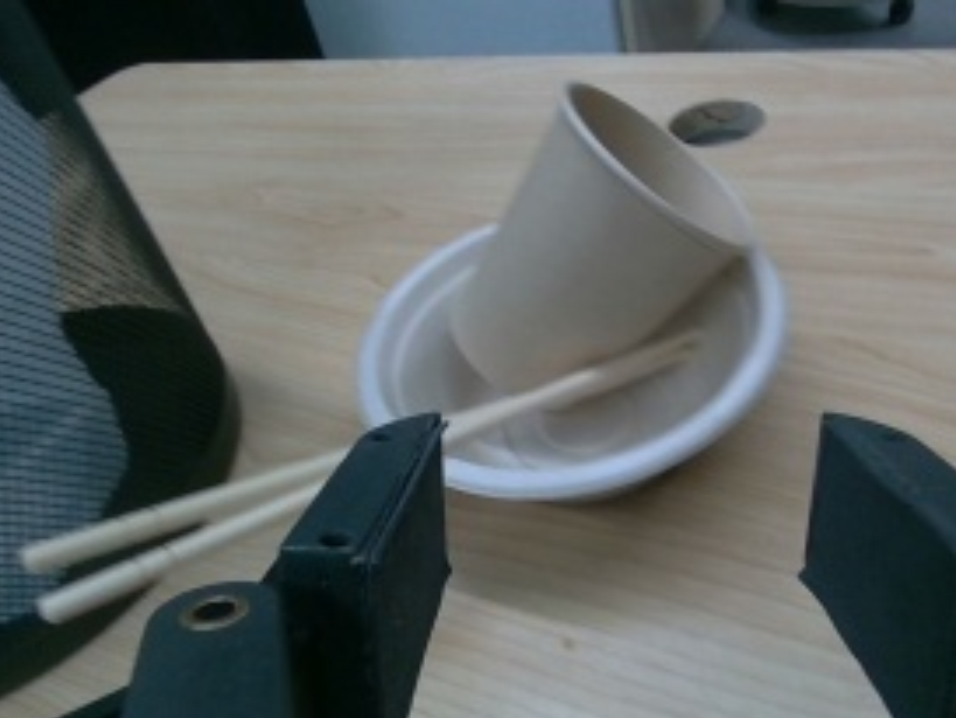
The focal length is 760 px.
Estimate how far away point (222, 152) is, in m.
0.502
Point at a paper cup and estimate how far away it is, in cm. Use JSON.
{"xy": [597, 225], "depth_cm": 21.4}
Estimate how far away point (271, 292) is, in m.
0.371
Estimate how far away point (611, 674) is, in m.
0.209
